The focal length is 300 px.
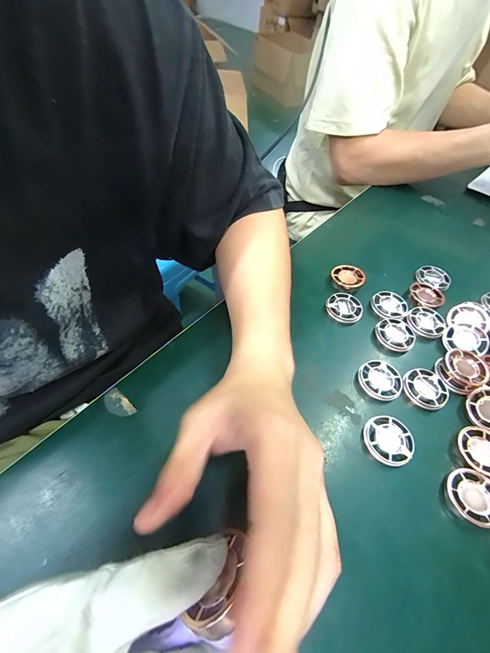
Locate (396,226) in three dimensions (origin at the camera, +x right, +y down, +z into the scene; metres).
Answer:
(0.240, -0.158, 0.483)

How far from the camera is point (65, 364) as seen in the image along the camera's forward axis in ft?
0.95

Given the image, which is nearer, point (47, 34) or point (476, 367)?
point (47, 34)

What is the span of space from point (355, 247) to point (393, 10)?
323 millimetres

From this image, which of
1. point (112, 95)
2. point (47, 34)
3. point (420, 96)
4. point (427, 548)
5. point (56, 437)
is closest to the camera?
point (47, 34)

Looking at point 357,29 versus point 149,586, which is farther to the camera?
point 357,29

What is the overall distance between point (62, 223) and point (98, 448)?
0.18 meters

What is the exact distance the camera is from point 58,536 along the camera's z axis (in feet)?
0.67

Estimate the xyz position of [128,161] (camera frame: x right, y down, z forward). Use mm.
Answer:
(-89, -126, 232)

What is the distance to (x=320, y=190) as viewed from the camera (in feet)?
2.23

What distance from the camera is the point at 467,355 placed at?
299 millimetres

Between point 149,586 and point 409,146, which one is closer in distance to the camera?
point 149,586

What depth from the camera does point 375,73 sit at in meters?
0.44

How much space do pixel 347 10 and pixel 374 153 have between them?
188 mm

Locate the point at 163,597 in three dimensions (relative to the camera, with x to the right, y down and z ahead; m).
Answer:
(-0.034, 0.114, 0.128)

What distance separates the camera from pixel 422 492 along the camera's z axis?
0.24 m

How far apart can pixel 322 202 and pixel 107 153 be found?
564 mm

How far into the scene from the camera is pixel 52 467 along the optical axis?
0.23m

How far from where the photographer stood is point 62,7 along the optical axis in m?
0.15

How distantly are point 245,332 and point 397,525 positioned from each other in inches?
7.28

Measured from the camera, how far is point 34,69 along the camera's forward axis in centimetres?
16.6

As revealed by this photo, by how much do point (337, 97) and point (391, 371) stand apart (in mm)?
429

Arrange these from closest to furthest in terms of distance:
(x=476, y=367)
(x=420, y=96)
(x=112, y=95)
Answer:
1. (x=112, y=95)
2. (x=476, y=367)
3. (x=420, y=96)
